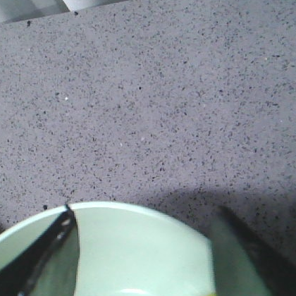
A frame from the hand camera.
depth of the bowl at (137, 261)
23 cm
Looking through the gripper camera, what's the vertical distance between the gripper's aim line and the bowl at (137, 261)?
down 8 cm
